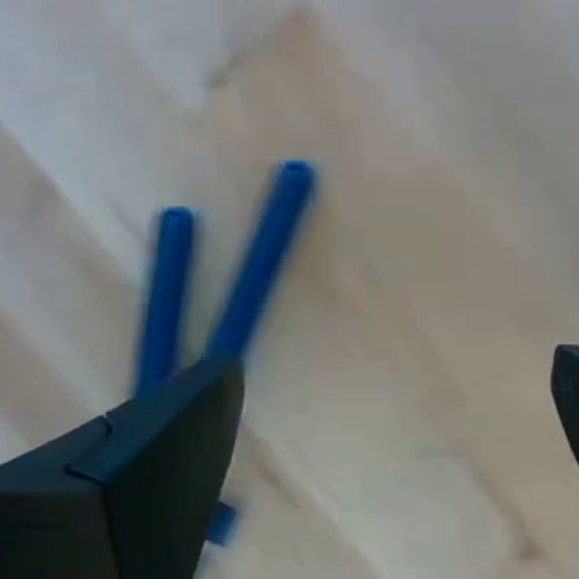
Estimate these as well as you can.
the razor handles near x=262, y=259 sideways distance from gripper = 3.6 cm to the left.
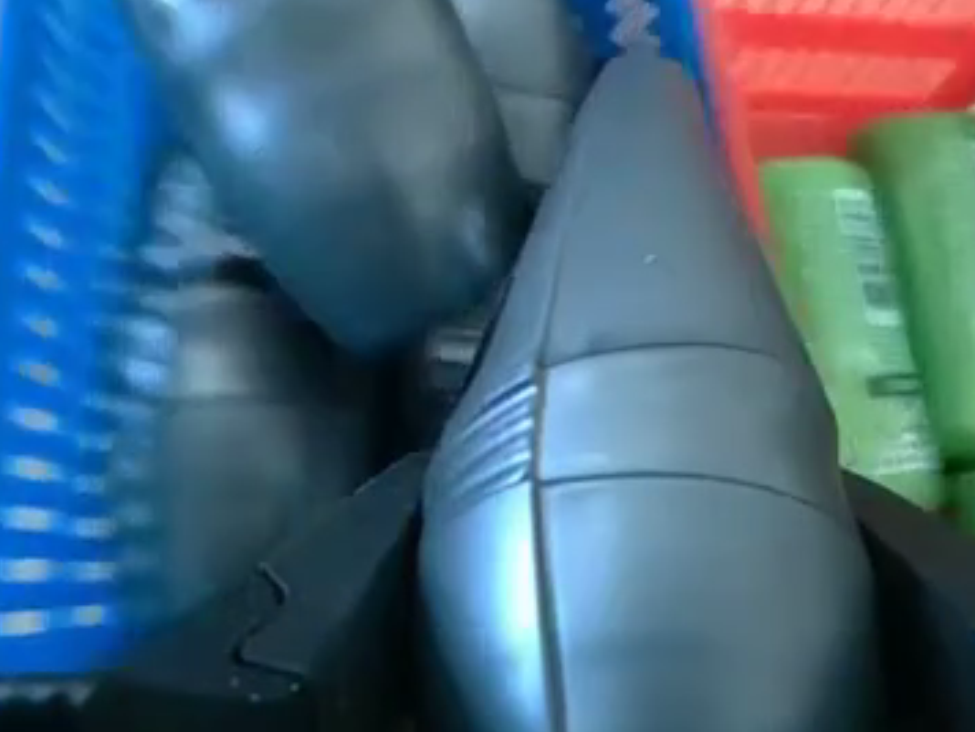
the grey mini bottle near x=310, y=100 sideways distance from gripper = 3.9 cm to the left.
